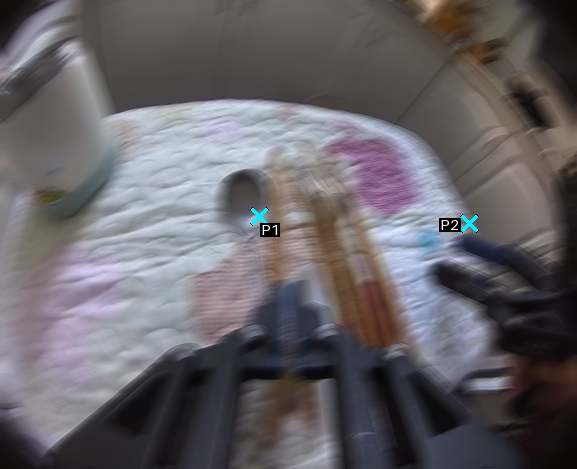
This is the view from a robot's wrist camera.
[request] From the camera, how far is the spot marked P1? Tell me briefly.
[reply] The spot marked P1 sits about 17.0 cm away.
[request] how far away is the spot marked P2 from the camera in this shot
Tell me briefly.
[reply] Close to 72.5 cm.
